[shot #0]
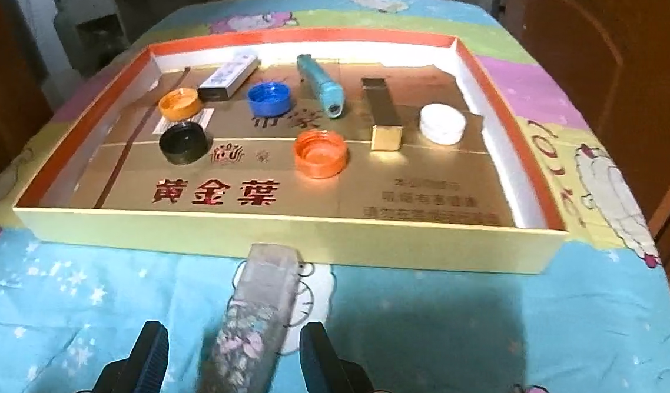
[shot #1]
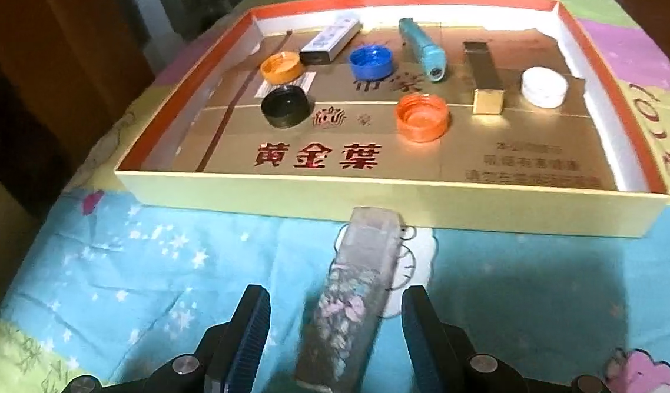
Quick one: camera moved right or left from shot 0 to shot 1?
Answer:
Left.
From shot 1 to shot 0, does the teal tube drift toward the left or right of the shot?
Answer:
Left.
